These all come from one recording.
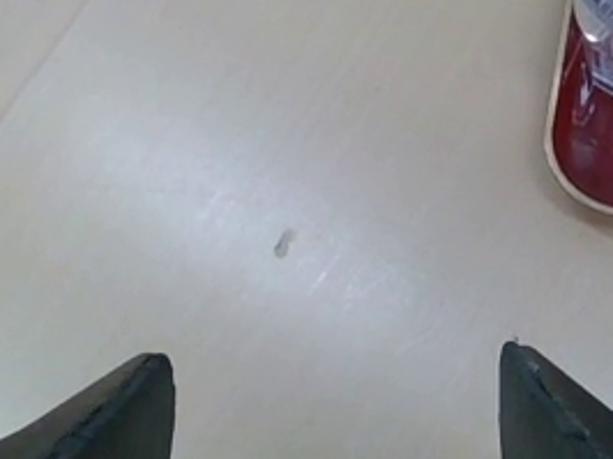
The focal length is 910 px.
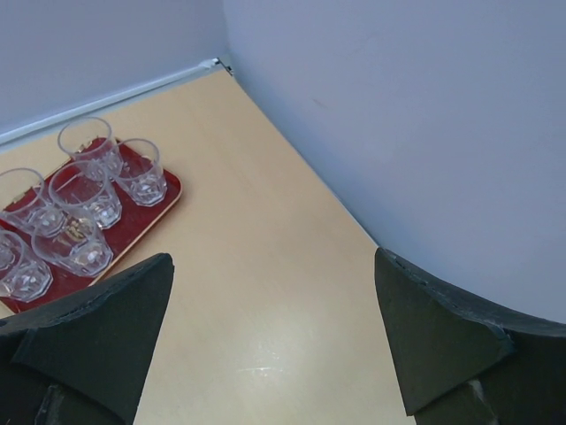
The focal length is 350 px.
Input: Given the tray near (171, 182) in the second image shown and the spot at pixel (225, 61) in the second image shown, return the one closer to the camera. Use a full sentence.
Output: Between the spot at pixel (225, 61) in the second image shown and the tray near (171, 182) in the second image shown, the nearer to the camera turns out to be the tray near (171, 182) in the second image shown.
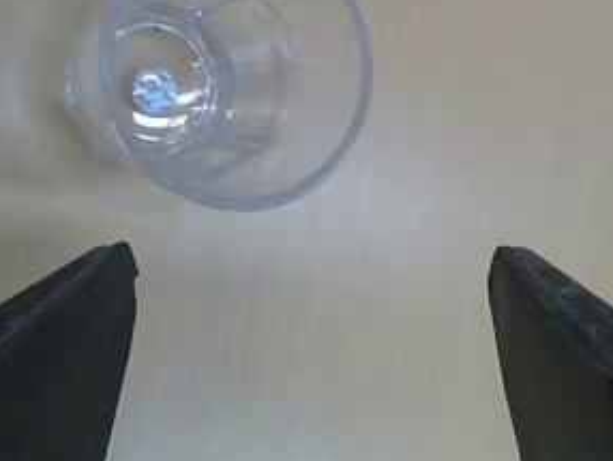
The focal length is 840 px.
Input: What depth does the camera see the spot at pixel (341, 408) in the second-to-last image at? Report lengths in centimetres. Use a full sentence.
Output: Looking through the camera, the spot at pixel (341, 408) in the second-to-last image is about 35 centimeters away.
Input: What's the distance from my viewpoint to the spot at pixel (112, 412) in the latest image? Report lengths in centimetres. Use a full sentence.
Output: The image puts the spot at pixel (112, 412) in the latest image at a depth of 14 centimeters.
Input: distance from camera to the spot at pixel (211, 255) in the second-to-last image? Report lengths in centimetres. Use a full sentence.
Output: The distance between the lens and the spot at pixel (211, 255) in the second-to-last image is 43 centimeters.
